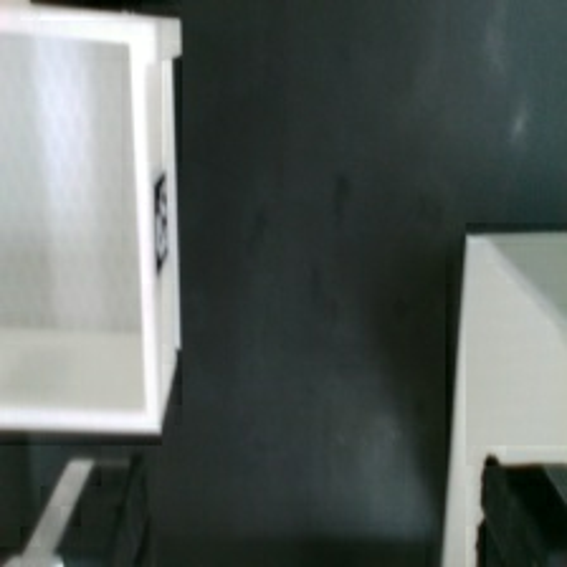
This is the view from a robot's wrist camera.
| camera-to-surface at (355,393) distance | 8.1 inches |
| the surface at (130,446) distance to camera | 7.9 inches |
| the surface at (168,494) camera distance | 8.2 inches |
| the surface at (46,277) camera depth | 7.2 inches |
| camera depth of the surface at (92,127) | 6.8 inches |
